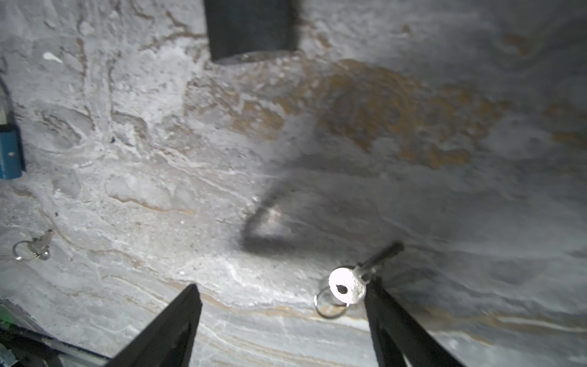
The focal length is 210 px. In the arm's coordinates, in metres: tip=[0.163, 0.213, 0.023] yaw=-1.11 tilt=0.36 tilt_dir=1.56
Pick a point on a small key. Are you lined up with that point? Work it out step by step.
Small key: pixel (349, 280)
Going straight down, the gripper lands at: (290, 271)
Error right in the image: about 0.029 m
Error up in the image: about 0.005 m, after correcting for the viewing angle (in raw pixels, the point is below the landing spot)
Image right, in the arm's axes = (cos(yaw), sin(yaw)) = (cos(-1.11), sin(-1.11)) = (0.445, -0.896)
Image up, in the arm's axes = (-sin(yaw), cos(yaw)) = (0.896, 0.445)
Move = error right * image right + error up * image up = 0.029 * (0.445, -0.896) + 0.005 * (0.896, 0.445) = (0.017, -0.024) m
New position = tip + move = (0.163, 0.213) + (0.017, -0.024) = (0.180, 0.189) m
Length of the move = sqrt(0.017^2 + (-0.024)^2) = 0.029 m
Lined up (within 0.02 m)? 0.029 >= 0.02, so no
